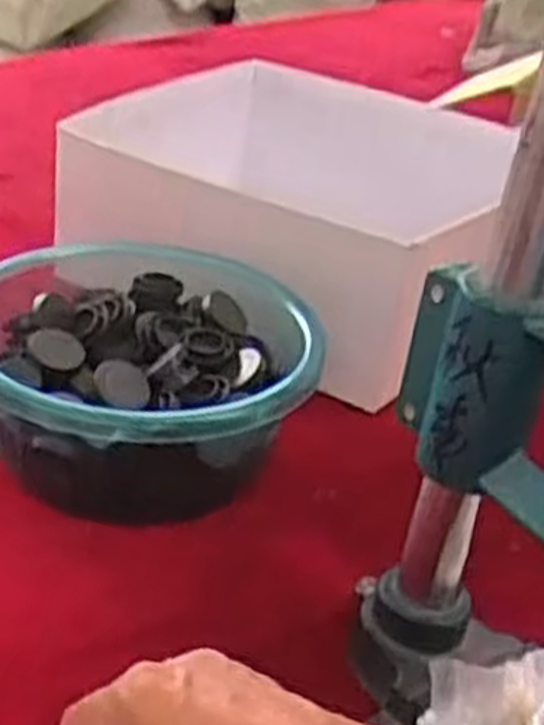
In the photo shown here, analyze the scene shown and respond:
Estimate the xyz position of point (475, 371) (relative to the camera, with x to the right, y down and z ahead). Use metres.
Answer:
(0.077, 0.005, 0.431)

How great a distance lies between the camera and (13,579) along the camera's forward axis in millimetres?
548

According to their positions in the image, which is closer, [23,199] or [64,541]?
[64,541]

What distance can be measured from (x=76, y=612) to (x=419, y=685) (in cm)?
17.2

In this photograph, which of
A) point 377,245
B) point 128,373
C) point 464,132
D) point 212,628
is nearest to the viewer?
point 212,628

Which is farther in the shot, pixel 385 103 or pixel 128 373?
pixel 385 103

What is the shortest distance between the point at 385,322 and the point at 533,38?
81.4 cm

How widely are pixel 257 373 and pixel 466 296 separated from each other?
8.35 inches

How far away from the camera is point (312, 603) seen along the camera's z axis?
1.877 feet

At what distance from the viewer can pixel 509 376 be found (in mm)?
422

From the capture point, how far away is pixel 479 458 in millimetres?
446

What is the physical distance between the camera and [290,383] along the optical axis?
0.575m

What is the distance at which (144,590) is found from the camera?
1.772 ft

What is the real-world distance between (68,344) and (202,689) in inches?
11.92

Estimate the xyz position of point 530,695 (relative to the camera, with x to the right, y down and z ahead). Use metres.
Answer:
(0.112, 0.145, 0.469)

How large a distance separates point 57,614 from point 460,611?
198mm

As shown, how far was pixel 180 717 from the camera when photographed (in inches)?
14.05

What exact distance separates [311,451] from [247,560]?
112 millimetres

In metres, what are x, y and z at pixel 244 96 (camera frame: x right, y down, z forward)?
(-0.026, -0.218, 0.936)

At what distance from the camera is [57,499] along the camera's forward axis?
0.610 meters

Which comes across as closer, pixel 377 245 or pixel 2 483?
pixel 2 483

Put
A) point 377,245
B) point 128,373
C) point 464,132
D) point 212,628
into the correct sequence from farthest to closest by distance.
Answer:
point 464,132, point 377,245, point 128,373, point 212,628

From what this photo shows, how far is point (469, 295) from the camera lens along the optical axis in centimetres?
43.0
